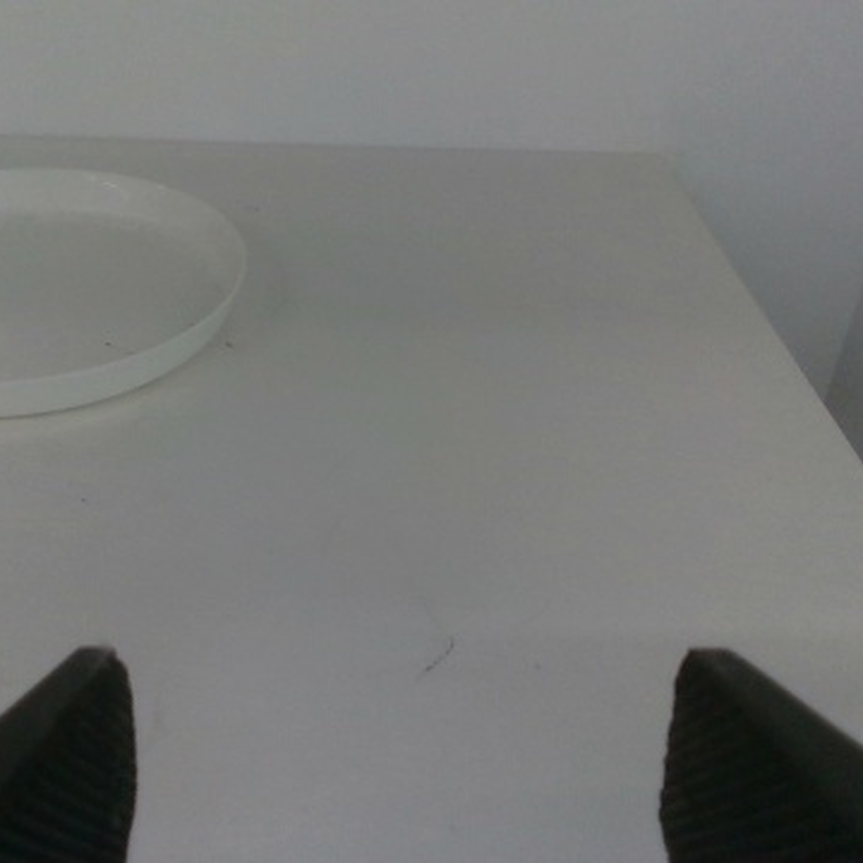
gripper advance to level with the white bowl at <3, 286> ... 0.36 m
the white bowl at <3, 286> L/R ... left
